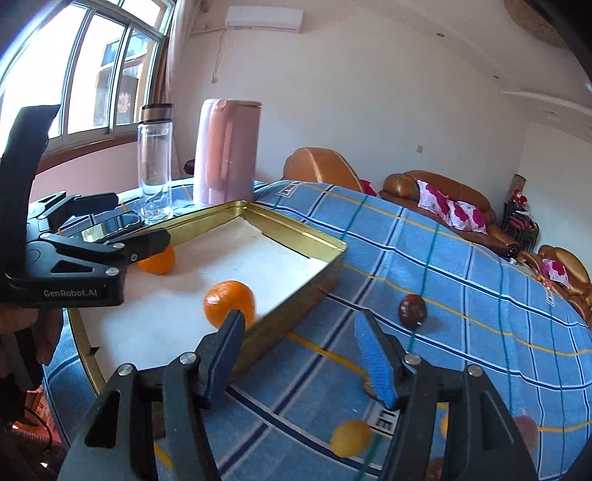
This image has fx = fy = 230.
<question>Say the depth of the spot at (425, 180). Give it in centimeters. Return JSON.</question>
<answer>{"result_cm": 232}</answer>
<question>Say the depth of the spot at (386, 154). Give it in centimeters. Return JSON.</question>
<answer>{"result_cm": 237}</answer>
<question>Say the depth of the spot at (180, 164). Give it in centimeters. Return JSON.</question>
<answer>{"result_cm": 208}</answer>
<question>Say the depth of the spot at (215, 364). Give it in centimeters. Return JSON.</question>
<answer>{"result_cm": 7}</answer>
